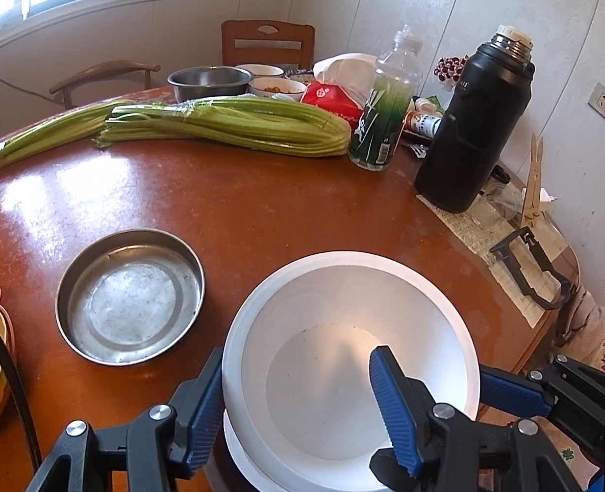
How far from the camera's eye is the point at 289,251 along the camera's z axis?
11.92 inches

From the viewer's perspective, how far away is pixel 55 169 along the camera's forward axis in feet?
1.103

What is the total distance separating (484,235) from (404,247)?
168 mm

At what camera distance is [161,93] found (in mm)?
575

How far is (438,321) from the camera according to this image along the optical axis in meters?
0.127

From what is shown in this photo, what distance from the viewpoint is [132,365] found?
0.172 m

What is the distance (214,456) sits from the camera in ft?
0.420

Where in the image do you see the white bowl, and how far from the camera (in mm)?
[346, 359], 144 mm

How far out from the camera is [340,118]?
1.357 ft

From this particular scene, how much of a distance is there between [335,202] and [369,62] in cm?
27.3

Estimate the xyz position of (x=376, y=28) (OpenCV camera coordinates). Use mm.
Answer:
(258, -783, 846)

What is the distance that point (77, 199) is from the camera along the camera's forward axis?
30.3cm

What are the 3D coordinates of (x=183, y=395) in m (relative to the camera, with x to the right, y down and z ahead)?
(-0.038, 0.046, 0.080)

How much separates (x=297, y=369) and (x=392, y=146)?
1.255ft

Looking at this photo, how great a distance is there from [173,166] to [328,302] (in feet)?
1.071

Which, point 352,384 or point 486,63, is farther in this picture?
point 486,63

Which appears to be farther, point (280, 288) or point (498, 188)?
point (498, 188)

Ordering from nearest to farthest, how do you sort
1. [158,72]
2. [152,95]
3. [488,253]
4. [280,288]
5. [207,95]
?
[280,288]
[488,253]
[207,95]
[152,95]
[158,72]
